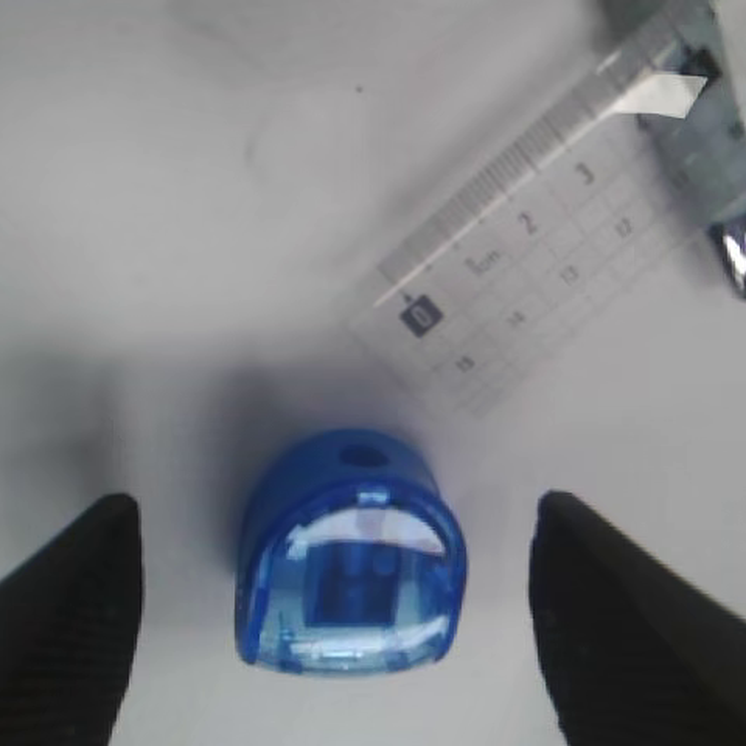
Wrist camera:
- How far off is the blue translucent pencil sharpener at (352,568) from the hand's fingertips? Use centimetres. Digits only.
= 0.4
